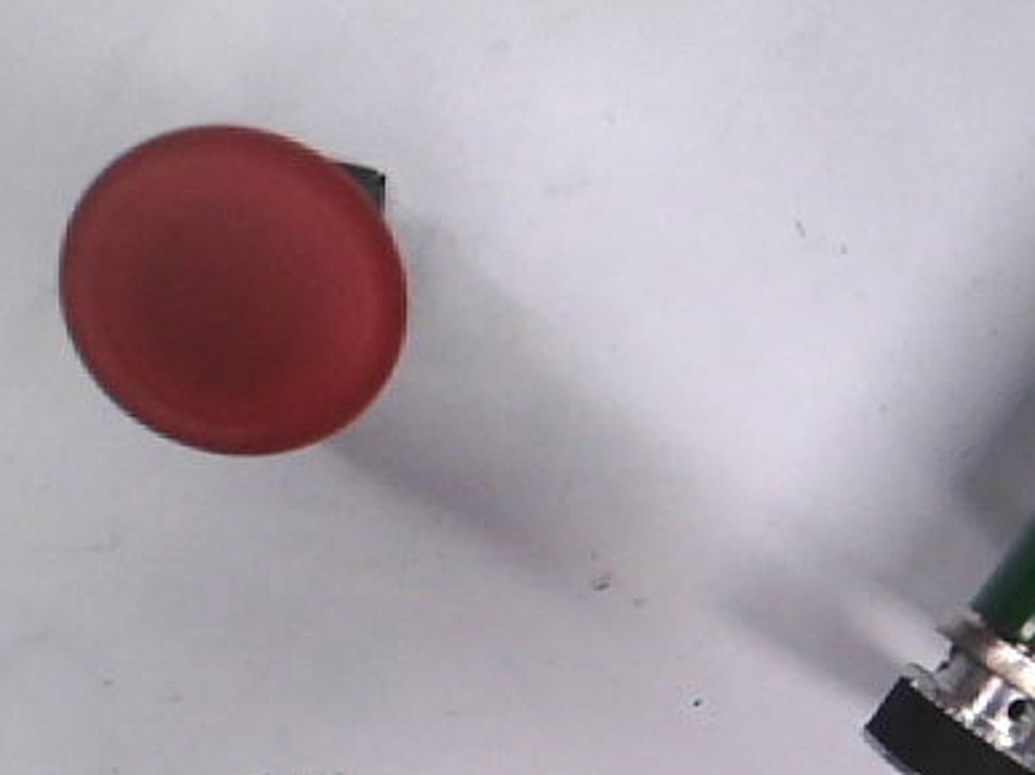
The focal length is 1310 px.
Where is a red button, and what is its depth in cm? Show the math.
Pixel: (231, 268)
Edges: (121, 404), (347, 177)
Apparent size = sqrt((347 - 121)^2 + (404 - 177)^2) = 320 px
Physical size ≈ 3.7 cm
Depth = focal length * physical size / apparent size = 1310 * 3.7 / 320 = 15.1 cm
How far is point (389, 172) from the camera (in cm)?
22.5
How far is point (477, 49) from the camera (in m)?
0.223
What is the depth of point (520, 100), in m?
0.226
